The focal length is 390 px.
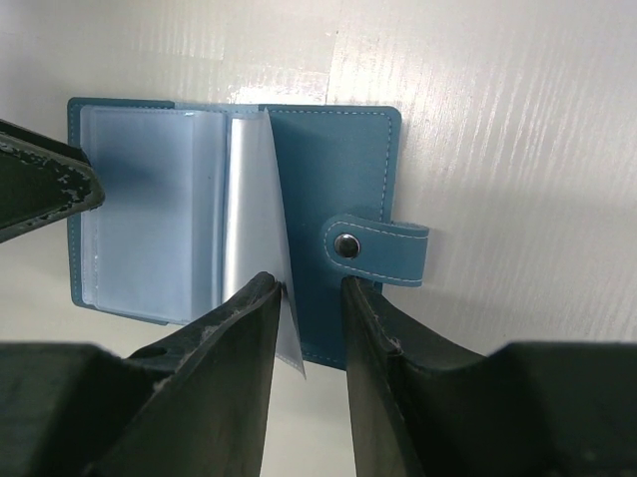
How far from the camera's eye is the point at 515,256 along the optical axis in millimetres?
158

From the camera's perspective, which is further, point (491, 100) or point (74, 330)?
point (74, 330)

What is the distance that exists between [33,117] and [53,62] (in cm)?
2.9

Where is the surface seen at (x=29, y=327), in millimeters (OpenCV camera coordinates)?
(-157, 49, 210)

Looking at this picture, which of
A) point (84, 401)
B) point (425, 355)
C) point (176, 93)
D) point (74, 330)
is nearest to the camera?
point (84, 401)

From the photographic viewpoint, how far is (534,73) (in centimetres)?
14.7

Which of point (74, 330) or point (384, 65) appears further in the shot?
point (74, 330)

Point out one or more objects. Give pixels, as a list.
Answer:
- clear sleeves [149,219]

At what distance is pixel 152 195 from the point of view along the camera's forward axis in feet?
0.56

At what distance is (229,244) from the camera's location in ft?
0.55

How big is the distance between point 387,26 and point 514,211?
9.0 centimetres

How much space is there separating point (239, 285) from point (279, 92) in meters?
0.09

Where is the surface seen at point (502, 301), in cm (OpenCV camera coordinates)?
(7.7, 2.7, 16.1)

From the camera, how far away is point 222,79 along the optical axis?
17.0 cm

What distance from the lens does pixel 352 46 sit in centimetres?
15.8

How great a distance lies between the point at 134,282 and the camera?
0.588 ft

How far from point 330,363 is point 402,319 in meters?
0.08

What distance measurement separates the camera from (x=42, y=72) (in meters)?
0.19
